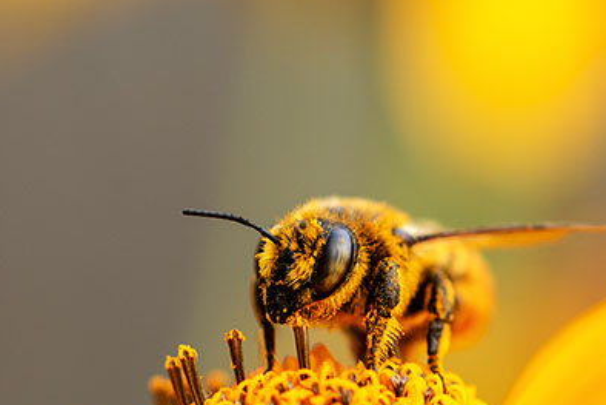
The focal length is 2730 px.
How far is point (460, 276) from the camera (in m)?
0.143
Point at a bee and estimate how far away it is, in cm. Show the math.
Position in the image: (377, 276)
Opposite edges: (188, 214), (603, 228)
Apparent size = √((603 - 188)² + (228 - 214)²) = 415 px
True size ≈ 2.0 cm
Depth = focal length × true size / apparent size = 2730 × 2.0 / 415 = 13.2 cm
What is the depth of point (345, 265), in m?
0.128
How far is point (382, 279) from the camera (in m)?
0.131
